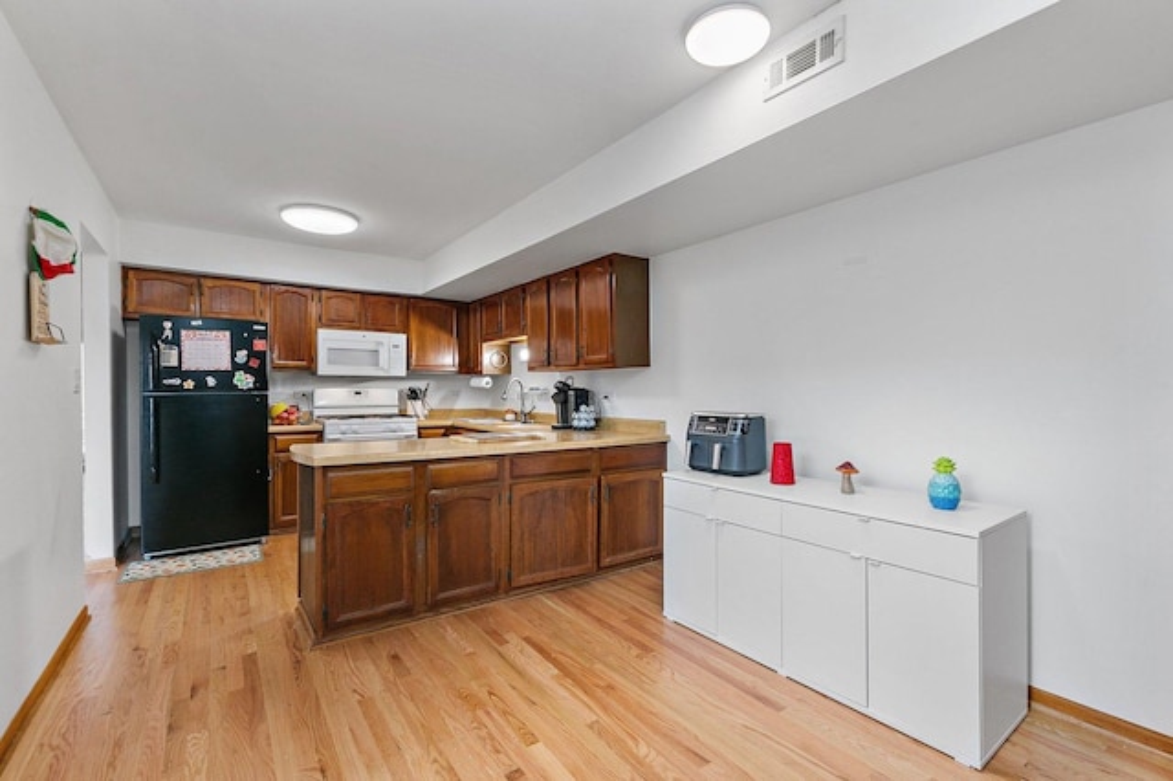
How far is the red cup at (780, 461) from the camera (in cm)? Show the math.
Endpoints: (783, 441), (782, 485)
Real span ~ 20.7 cm
Apparent span = sqrt((783 - 782)**2 + (485 - 441)**2) = 44 px
Focal length ~ 540 px
Depth = focal length * real span / apparent span = 540 * 20.7 / 44 = 254.0 cm
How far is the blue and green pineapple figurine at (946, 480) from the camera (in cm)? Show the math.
Endpoints: (944, 456), (944, 510)
Real span ~ 20.4 cm
Apparent span = 510 - 456 = 54 px
Depth = focal length * real span / apparent span = 540 * 20.4 / 54 = 204.0 cm
